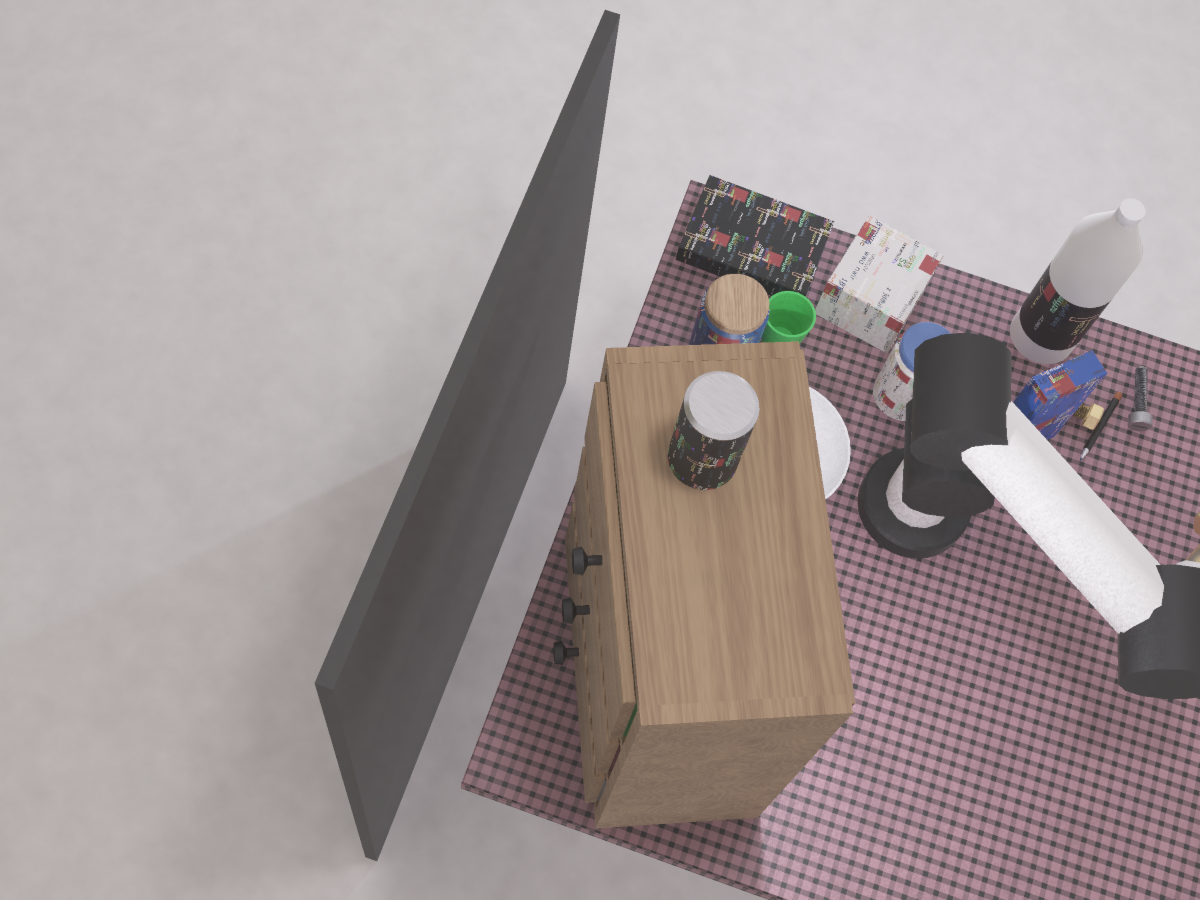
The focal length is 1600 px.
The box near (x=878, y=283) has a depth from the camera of 2.0 meters.
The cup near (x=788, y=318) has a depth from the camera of 2.1 meters.
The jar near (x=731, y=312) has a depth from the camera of 1.9 meters.
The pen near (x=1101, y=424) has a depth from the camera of 2.1 meters.
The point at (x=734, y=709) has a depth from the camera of 1.4 meters.
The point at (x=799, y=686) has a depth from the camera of 1.4 meters.
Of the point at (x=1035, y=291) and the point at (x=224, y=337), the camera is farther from the point at (x=224, y=337).
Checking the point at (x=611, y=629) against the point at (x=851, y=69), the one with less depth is the point at (x=611, y=629).
